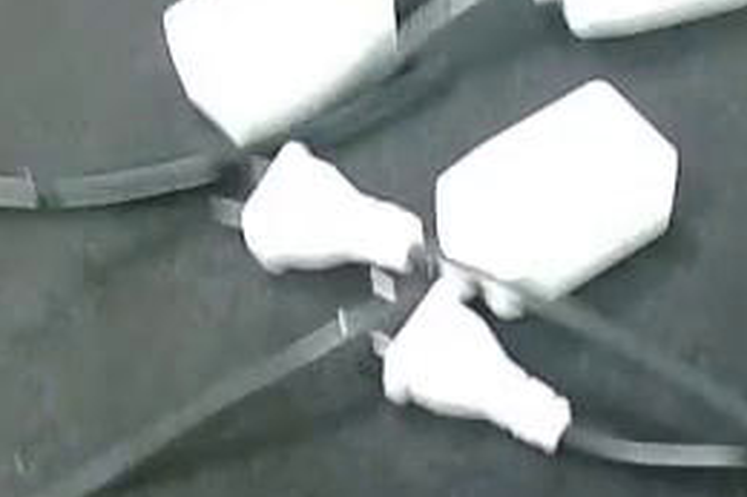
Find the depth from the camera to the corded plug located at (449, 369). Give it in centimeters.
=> 27.0 centimeters
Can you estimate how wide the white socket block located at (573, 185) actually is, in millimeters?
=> 36 millimeters
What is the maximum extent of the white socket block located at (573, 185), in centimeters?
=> 5.2 centimeters
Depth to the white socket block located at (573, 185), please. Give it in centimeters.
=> 27.7 centimeters
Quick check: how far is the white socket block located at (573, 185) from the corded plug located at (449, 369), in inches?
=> 1.9 inches
